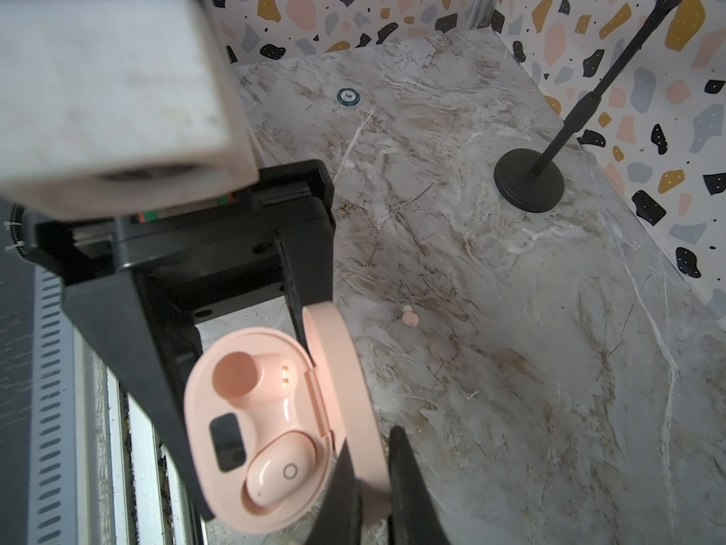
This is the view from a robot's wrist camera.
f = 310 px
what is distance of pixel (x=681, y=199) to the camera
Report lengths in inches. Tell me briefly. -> 17.8 inches.
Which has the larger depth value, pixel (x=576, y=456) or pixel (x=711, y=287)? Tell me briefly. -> Pixel (x=711, y=287).
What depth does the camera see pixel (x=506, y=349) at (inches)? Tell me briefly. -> Looks like 15.3 inches.
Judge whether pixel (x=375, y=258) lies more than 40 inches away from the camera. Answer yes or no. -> No.
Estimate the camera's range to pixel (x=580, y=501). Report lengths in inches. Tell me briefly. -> It's 13.0 inches away.
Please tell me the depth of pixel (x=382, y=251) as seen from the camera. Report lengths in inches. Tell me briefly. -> 17.0 inches, roughly.
